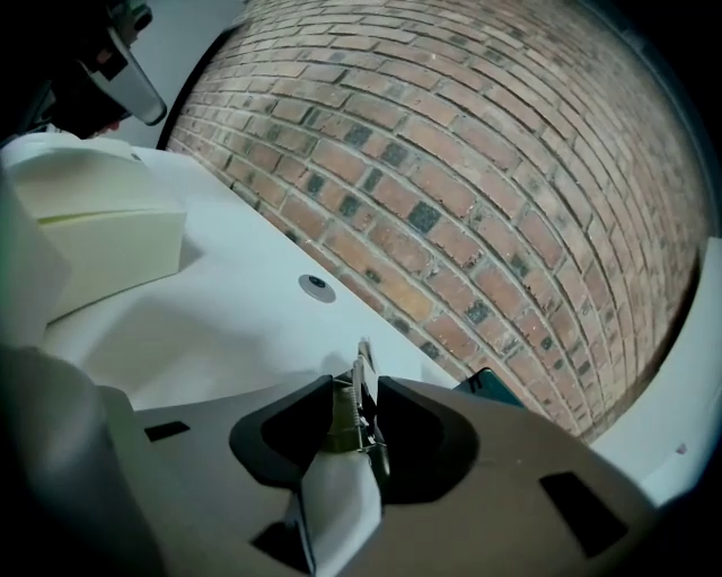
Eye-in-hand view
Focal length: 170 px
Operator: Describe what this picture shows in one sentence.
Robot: A wide-angle wrist-camera view shows a gripper with dark fingers holding a thin object with shiny metallic parts over a white table, with a pale yellow block-like object on the left and a red brick wall behind.
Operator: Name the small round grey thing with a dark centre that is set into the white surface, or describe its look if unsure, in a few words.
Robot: a round grey disc, possibly a cable grommet
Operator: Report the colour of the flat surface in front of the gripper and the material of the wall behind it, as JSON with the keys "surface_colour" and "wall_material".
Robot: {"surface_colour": "white", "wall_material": "brick"}
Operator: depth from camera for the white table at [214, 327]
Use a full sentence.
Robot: The white table at [214, 327] appears at a camera distance of 4.1 in.
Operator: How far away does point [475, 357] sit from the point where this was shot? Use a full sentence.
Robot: The camera sees point [475, 357] at a depth of 11.2 in.
